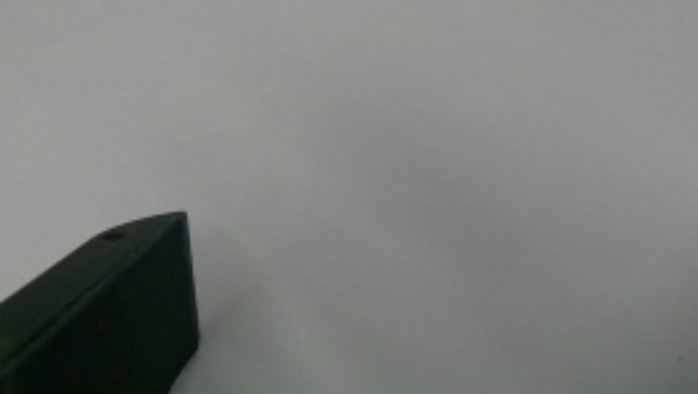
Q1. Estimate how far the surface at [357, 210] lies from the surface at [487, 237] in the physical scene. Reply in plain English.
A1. Straight-line distance, the surface at [487, 237] to the surface at [357, 210]: 2.4 cm.

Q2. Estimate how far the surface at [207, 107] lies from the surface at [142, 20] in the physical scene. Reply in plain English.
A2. Straight-line distance, the surface at [142, 20] to the surface at [207, 107]: 2.8 cm.

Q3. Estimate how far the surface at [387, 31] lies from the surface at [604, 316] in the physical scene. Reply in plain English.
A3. Straight-line distance, the surface at [604, 316] to the surface at [387, 31]: 7.2 cm.

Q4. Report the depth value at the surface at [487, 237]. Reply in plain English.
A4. The surface at [487, 237] has a depth from the camera of 10.3 cm.

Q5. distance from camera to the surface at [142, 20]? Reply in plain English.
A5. The camera sees the surface at [142, 20] at a depth of 13.2 cm.

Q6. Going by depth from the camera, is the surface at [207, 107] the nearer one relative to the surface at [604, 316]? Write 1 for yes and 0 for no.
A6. 0

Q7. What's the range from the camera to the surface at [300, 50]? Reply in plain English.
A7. The range from the camera to the surface at [300, 50] is 12.5 cm.

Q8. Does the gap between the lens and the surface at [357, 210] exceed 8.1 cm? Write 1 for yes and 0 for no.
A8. 1

